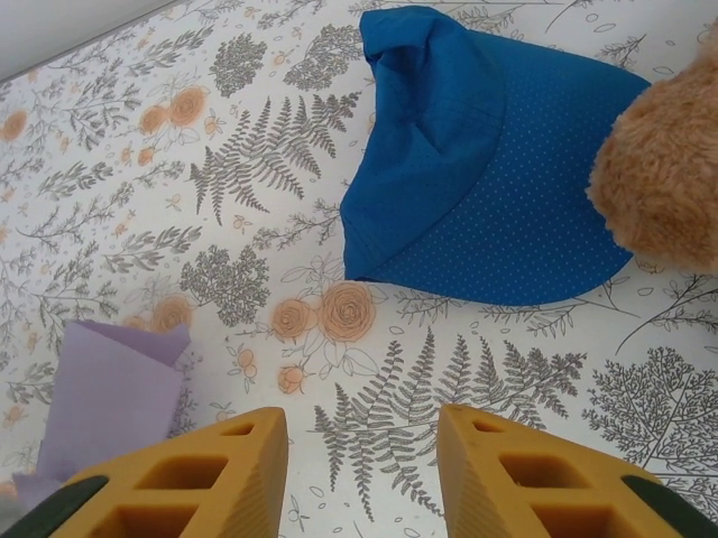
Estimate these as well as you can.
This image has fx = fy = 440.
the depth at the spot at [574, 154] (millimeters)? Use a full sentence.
The spot at [574, 154] sits 216 mm from the camera.
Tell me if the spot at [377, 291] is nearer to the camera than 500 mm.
yes
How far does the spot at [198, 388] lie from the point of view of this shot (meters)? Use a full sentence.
From the viewpoint of this photo, the spot at [198, 388] is 0.312 m away.
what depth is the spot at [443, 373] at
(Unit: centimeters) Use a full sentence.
In this image, the depth of the spot at [443, 373] is roughly 25.0 cm.
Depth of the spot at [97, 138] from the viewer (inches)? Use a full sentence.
The distance from the camera to the spot at [97, 138] is 17.1 in.
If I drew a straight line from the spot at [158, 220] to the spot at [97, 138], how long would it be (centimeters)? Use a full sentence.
The segment joining the spot at [158, 220] and the spot at [97, 138] has a length of 14.1 cm.
